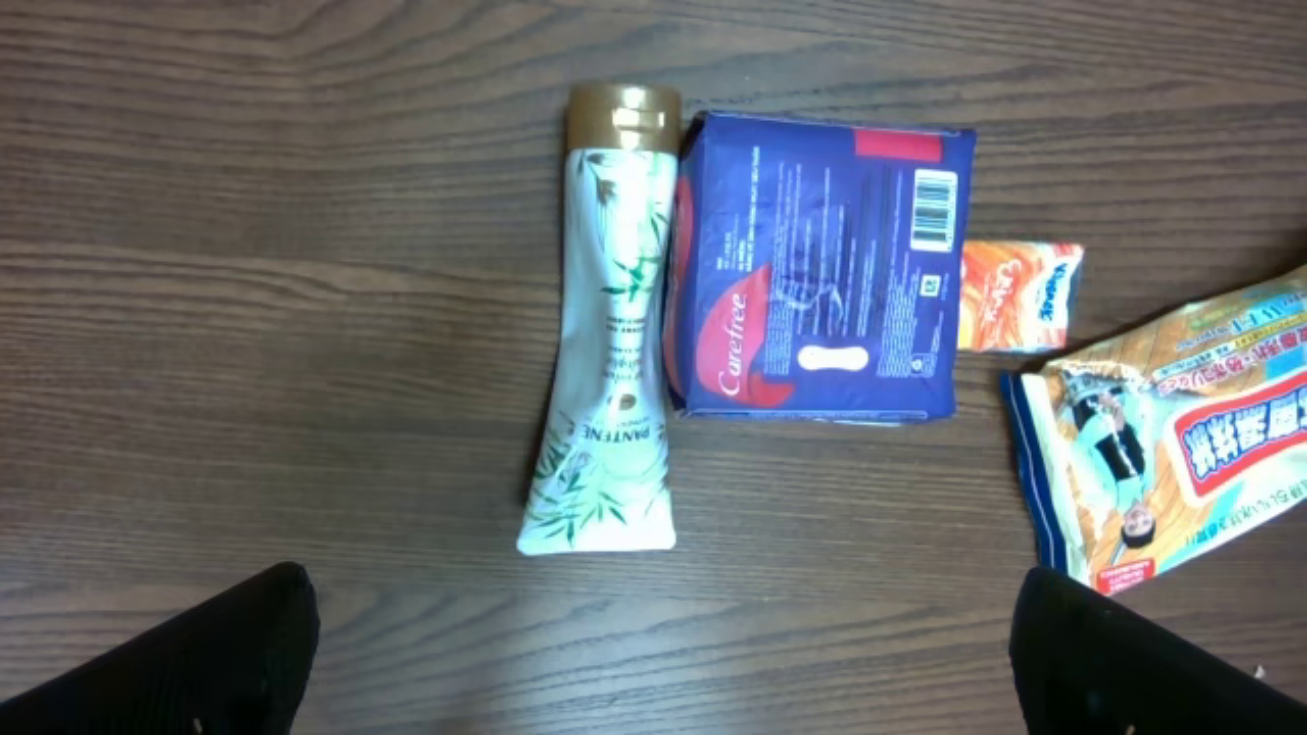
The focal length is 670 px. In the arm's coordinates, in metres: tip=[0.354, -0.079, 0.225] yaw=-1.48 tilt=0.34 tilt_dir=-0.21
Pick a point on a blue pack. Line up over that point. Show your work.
Blue pack: pixel (813, 284)
Where the gripper would land: (605, 391)
Gap right in the picture: about 0.083 m
Gap up in the picture: about 0.047 m
Picture right, in the arm's axes = (cos(yaw), sin(yaw)) = (cos(-1.48), sin(-1.48)) = (0.091, -0.996)
Picture up, in the arm's axes = (-sin(yaw), cos(yaw)) = (0.996, 0.091)
Move = gap right * picture right + gap up * picture up = 0.083 * (0.091, -0.996) + 0.047 * (0.996, 0.091) = (0.054, -0.078) m
Target = tip + move = (0.354, -0.079) + (0.054, -0.078) = (0.408, -0.157) m
Distance to move = sqrt(0.054^2 + (-0.078)^2) = 0.095 m
Lined up already (within 0.02 m)? 0.095 >= 0.02, so no
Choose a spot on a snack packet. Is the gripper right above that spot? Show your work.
Snack packet: pixel (1158, 419)
Where the gripper would land: (605, 391)
Gap right in the picture: about 0.273 m
Gap up in the picture: about -0.018 m
Picture right, in the arm's axes = (cos(yaw), sin(yaw)) = (cos(-1.48), sin(-1.48)) = (0.091, -0.996)
Picture up, in the arm's axes = (-sin(yaw), cos(yaw)) = (0.996, 0.091)
Move = gap right * picture right + gap up * picture up = 0.273 * (0.091, -0.996) + (-0.018) * (0.996, 0.091) = (0.007, -0.274) m
Target = tip + move = (0.354, -0.079) + (0.007, -0.274) = (0.361, -0.353) m
Distance to move = sqrt(0.007^2 + (-0.274)^2) = 0.274 m
Lined up (within 0.02 m)? 0.274 >= 0.02, so no
